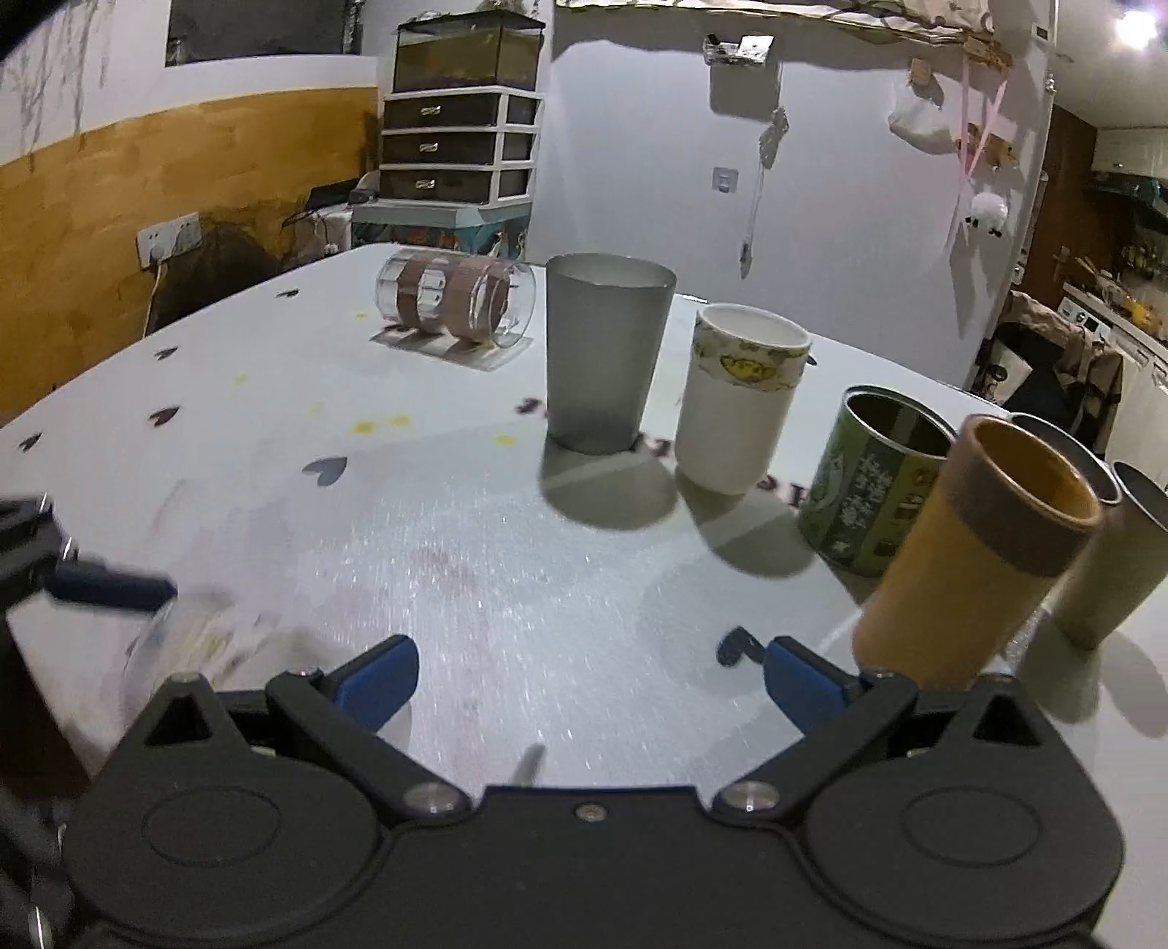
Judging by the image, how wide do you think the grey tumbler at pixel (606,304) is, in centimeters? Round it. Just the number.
6
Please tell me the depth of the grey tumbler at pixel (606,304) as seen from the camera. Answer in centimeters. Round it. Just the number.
27
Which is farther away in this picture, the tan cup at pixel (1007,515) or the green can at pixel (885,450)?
green can
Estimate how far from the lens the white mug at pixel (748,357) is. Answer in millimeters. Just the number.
254
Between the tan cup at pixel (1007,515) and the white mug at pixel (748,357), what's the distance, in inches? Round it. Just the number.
6
